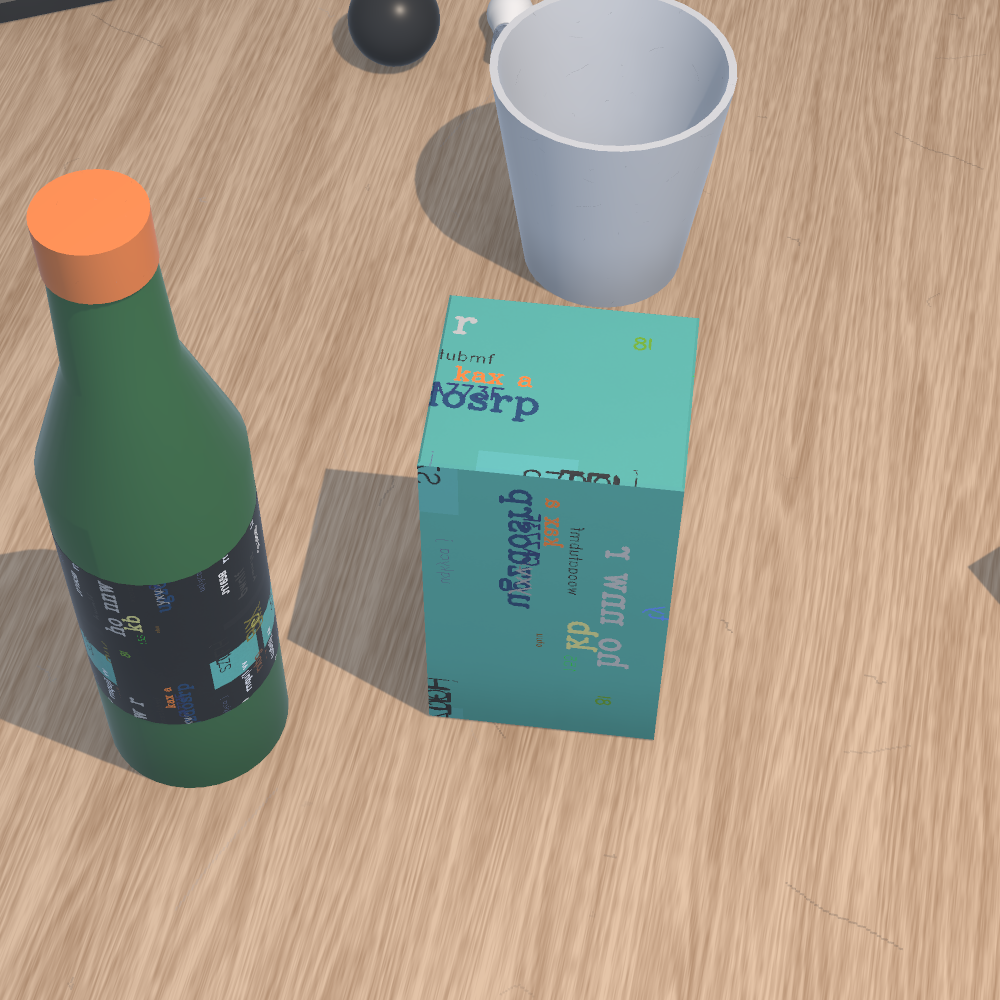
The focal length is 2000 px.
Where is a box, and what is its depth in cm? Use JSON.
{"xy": [553, 512], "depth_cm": 57.2}
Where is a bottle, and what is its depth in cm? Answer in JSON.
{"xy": [151, 500], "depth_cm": 53.8}
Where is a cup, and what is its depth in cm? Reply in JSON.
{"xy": [611, 96], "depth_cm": 78.5}
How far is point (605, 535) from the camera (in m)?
0.577
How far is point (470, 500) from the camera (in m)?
0.572
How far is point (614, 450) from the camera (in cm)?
56.5
